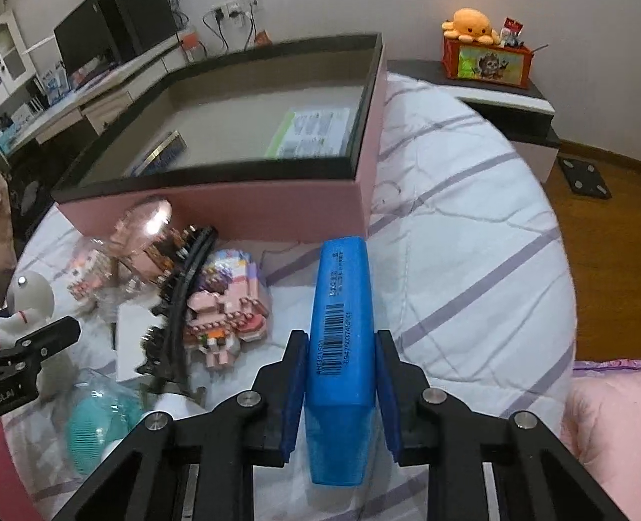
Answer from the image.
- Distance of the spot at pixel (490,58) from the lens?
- Around 806 millimetres.
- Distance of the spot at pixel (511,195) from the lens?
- Around 173 millimetres.
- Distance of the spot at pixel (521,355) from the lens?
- Around 118 millimetres.
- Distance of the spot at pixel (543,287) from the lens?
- Around 134 millimetres.
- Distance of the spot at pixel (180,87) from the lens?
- Around 339 millimetres.
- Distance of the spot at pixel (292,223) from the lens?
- Around 171 millimetres.
